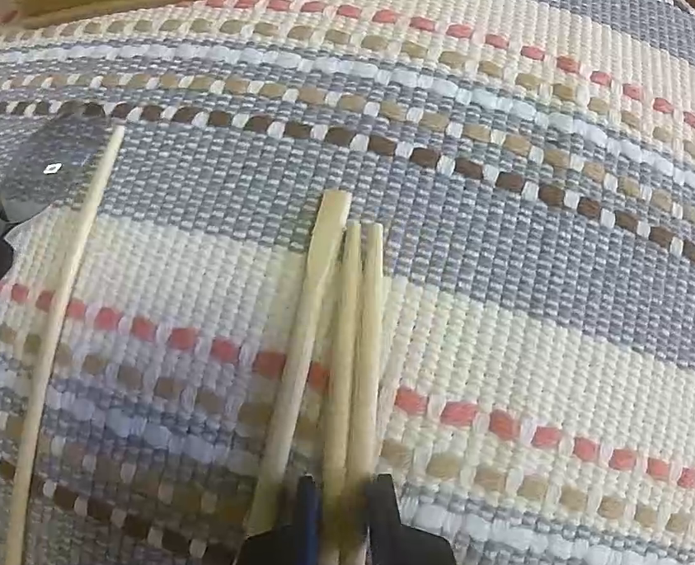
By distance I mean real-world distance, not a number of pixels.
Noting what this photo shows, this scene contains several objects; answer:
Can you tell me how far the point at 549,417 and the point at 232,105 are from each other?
0.117m

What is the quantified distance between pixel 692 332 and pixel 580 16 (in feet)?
0.356

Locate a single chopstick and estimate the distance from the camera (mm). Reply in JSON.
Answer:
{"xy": [49, 348], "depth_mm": 119}

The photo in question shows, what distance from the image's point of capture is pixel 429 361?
0.376 ft

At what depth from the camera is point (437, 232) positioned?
12.3 centimetres

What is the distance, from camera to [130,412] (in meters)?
0.114

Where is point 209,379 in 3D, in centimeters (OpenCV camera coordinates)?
(-3.2, 2.2, 11.4)

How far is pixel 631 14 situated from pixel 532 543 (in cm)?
17.6

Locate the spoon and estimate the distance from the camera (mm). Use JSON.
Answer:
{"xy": [58, 173], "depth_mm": 134}

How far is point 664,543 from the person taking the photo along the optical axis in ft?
0.327

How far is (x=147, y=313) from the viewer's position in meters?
0.119

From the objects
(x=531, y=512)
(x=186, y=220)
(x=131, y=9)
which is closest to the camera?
(x=531, y=512)

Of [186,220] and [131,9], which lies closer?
[186,220]

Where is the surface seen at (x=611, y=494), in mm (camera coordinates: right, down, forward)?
(66, 49, 104)

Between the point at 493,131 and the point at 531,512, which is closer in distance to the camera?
the point at 531,512

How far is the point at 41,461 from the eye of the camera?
0.366ft

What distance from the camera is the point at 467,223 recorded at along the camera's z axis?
12.3 centimetres

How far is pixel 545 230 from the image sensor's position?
122 mm

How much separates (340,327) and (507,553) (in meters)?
0.066
